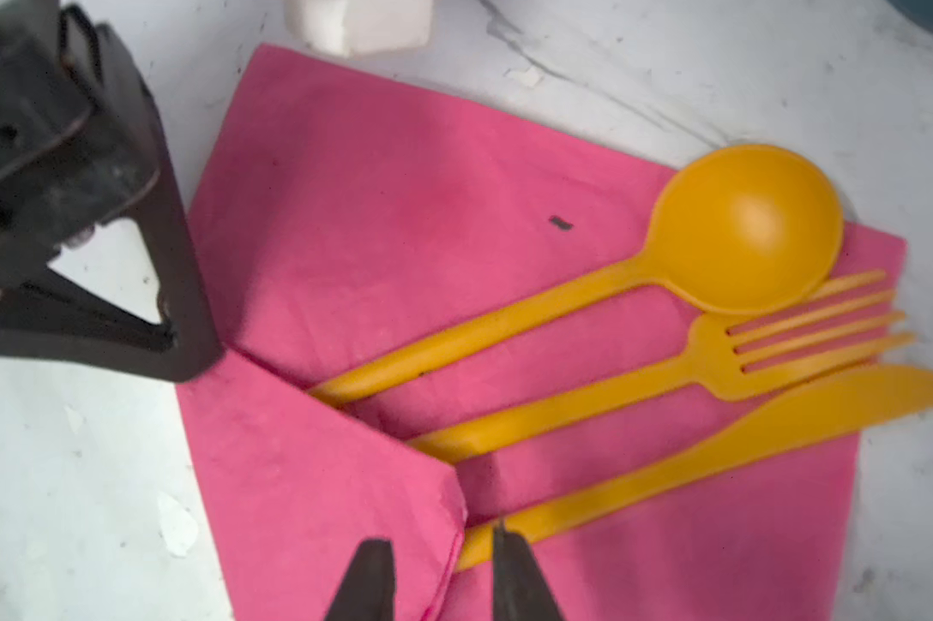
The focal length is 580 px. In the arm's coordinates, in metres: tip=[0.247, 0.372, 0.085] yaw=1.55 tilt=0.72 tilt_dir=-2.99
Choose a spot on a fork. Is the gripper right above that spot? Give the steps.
Fork: pixel (733, 361)
Going straight down, the gripper lands at: (460, 503)
Offset right in the picture ~ 0.072 m
Offset up in the picture ~ 0.033 m
Picture right, in the arm's axes = (cos(yaw), sin(yaw)) = (cos(1.55), sin(1.55)) = (0.021, 1.000)
Picture up, in the arm's axes = (-sin(yaw), cos(yaw)) = (-1.000, 0.021)
Move = offset right * picture right + offset up * picture up = 0.072 * (0.021, 1.000) + 0.033 * (-1.000, 0.021) = (-0.031, 0.073) m
Goal = tip + move = (0.247, 0.372) + (-0.031, 0.073) = (0.216, 0.445) m
Distance to move = sqrt((-0.031)**2 + 0.073**2) = 0.079 m
Lined up (within 0.02 m)? 0.079 >= 0.02, so no
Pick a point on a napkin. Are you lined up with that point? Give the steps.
Napkin: pixel (390, 207)
Going straight down, the gripper lands at: (460, 503)
Offset right in the picture ~ -0.021 m
Offset up in the picture ~ 0.077 m
Picture right, in the arm's axes = (cos(yaw), sin(yaw)) = (cos(1.55), sin(1.55)) = (0.021, 1.000)
Picture up, in the arm's axes = (-sin(yaw), cos(yaw)) = (-1.000, 0.021)
Move = offset right * picture right + offset up * picture up = -0.021 * (0.021, 1.000) + 0.077 * (-1.000, 0.021) = (-0.077, -0.019) m
Goal = tip + move = (0.247, 0.372) + (-0.077, -0.019) = (0.170, 0.353) m
Distance to move = sqrt((-0.077)**2 + (-0.019)**2) = 0.079 m
Lined up (within 0.02 m)? 0.079 >= 0.02, so no
